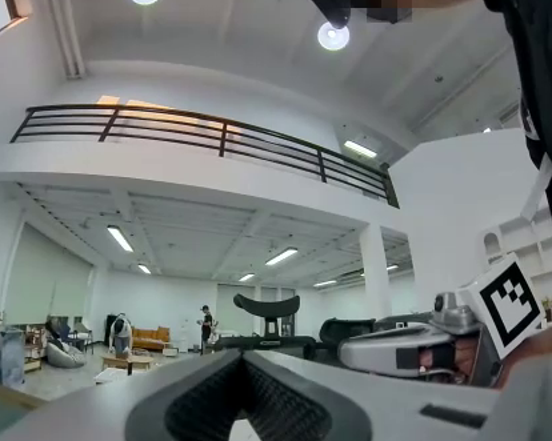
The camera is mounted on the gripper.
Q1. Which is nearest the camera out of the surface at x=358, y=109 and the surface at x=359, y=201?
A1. surface at x=359, y=201

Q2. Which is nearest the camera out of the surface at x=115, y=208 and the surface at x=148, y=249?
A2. surface at x=115, y=208

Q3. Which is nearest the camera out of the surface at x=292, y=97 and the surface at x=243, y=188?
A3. surface at x=243, y=188

